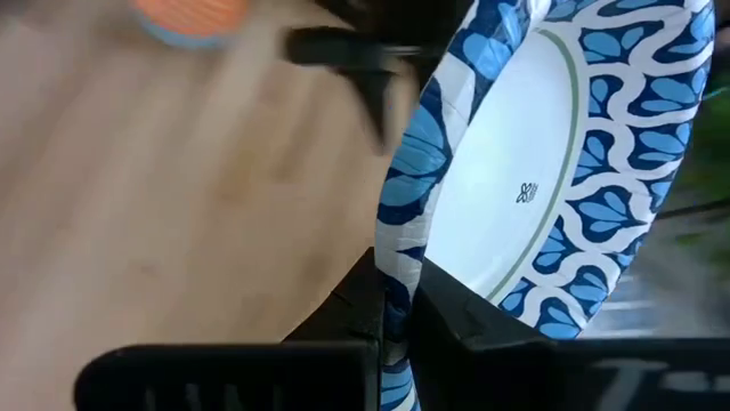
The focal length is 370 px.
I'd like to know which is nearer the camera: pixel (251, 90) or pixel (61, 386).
pixel (61, 386)

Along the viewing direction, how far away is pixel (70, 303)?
about 32.1 centimeters

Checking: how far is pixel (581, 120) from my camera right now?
about 17.2 centimeters

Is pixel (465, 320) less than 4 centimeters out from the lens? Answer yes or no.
no

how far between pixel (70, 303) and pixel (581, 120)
about 40.7 centimeters

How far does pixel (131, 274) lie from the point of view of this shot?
about 34.6 centimeters

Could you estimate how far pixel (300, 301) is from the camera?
about 41.2 centimeters

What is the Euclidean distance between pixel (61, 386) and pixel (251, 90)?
about 34.1 centimeters

